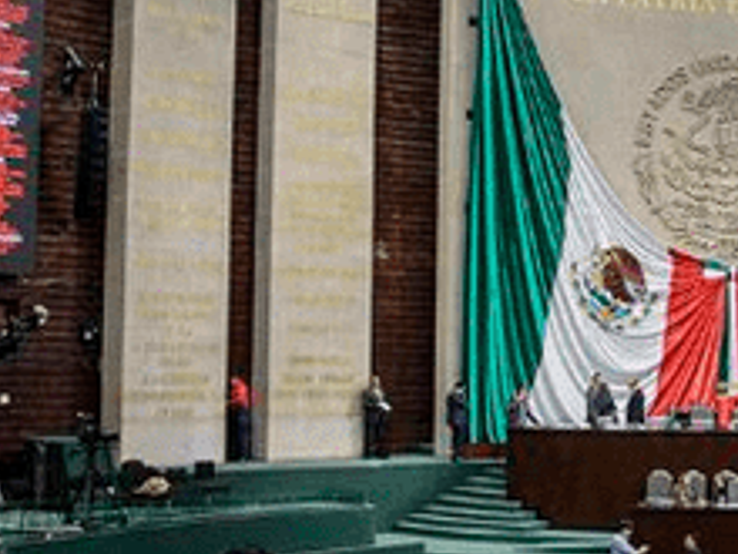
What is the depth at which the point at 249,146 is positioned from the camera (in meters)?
20.9

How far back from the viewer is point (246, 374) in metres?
20.7

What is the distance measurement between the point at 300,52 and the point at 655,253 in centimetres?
593

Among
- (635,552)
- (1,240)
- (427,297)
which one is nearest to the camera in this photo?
(635,552)

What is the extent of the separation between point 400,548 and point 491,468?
2956mm

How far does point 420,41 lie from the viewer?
22.1m

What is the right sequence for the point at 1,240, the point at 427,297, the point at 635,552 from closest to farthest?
the point at 635,552, the point at 1,240, the point at 427,297

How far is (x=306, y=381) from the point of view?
20.6 metres

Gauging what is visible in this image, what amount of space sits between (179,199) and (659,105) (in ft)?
24.2

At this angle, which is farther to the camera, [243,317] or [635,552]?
[243,317]

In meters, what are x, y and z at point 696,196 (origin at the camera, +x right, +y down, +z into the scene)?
(4.97, -1.24, 22.54)

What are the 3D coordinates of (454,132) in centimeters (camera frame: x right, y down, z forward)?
(124, -208, 2178)

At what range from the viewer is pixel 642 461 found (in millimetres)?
17136

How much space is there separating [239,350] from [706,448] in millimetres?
6781

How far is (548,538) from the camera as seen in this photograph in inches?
674

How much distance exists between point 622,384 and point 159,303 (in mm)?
6685

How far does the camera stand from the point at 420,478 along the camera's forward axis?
19.7 meters

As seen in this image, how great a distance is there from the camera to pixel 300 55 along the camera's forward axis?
821 inches

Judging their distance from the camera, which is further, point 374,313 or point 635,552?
point 374,313

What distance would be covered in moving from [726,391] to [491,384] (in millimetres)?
3582

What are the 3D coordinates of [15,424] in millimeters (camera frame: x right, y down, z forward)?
(-4085, 1751, 18766)

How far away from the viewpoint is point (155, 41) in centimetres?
1990
